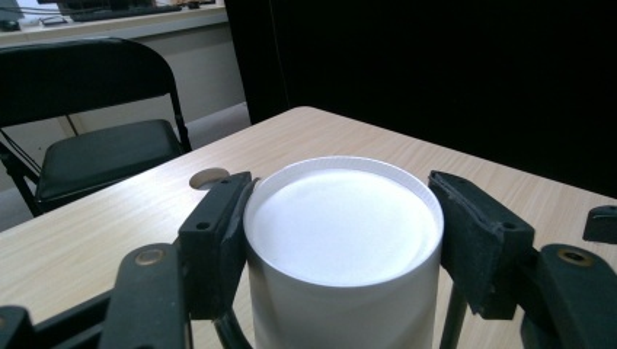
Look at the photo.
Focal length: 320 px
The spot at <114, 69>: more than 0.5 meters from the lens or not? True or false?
True
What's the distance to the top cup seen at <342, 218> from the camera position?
0.089 meters
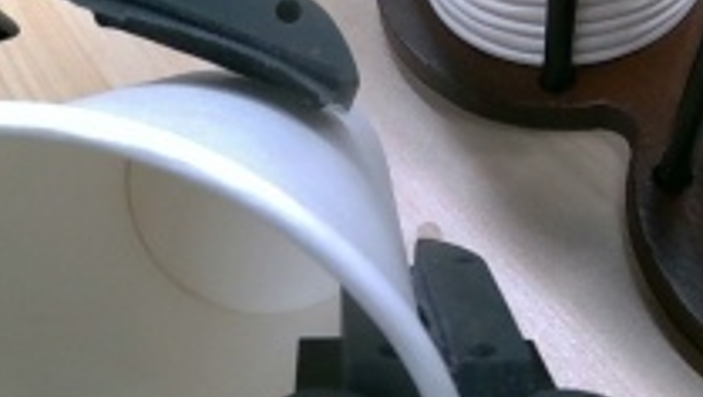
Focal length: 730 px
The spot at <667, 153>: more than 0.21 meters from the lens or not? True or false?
False
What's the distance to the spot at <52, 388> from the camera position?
0.116 meters
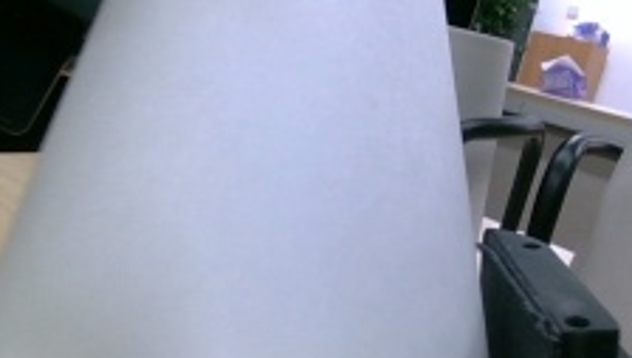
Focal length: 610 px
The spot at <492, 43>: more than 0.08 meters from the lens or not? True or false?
True
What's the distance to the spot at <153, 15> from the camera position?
0.098 meters
